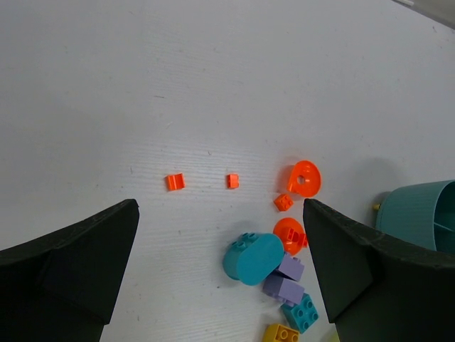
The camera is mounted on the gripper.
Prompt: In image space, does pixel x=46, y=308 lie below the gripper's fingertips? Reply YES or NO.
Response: YES.

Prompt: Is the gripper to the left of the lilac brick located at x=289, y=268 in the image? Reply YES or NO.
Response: YES.

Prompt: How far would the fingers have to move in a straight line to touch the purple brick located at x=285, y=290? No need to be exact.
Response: 20 centimeters.

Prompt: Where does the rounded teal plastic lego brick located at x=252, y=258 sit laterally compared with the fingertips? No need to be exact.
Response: 3 centimeters to the right.

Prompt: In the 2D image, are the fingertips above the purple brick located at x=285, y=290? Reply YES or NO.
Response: YES.

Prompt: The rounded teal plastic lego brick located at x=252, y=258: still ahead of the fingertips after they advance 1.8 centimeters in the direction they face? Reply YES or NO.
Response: YES.

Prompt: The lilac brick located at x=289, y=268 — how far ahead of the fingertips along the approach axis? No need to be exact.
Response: 3 centimeters.

